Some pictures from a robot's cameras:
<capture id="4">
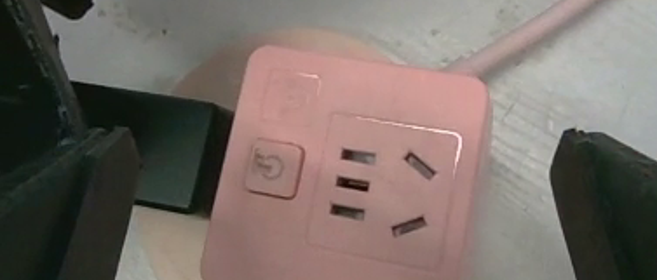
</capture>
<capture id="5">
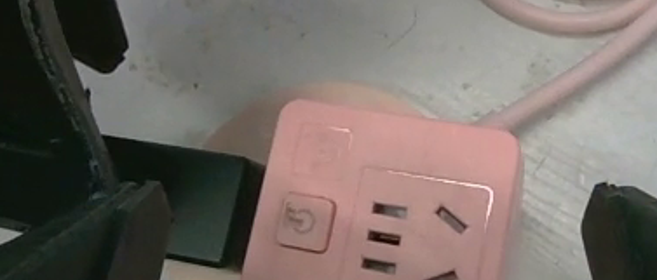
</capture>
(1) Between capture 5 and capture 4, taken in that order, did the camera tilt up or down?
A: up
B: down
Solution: B
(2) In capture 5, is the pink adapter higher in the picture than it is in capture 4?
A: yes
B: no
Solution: B
